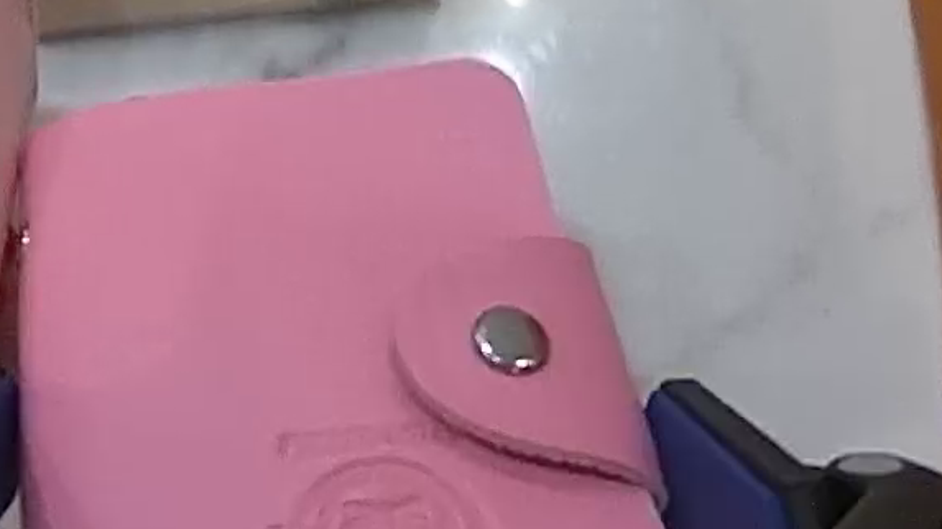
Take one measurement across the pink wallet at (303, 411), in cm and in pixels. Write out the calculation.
Actual span ≈ 7.0 cm
Opposite edges: (21, 421), (642, 400)
Span in the image = √((642 − 21)² + (421 − 400)²) = 621 px
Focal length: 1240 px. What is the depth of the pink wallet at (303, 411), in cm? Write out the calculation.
Depth = focal length × actual span / span in the image = 1240 × 7.0 / 621 = 14.0 cm
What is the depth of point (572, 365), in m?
0.14
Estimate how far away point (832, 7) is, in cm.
23.5
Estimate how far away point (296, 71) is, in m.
0.23
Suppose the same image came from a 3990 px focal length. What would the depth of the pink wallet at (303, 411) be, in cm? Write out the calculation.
Depth = focal length × actual span / span in the image = 3990 × 7.0 / 621 = 45.0 cm
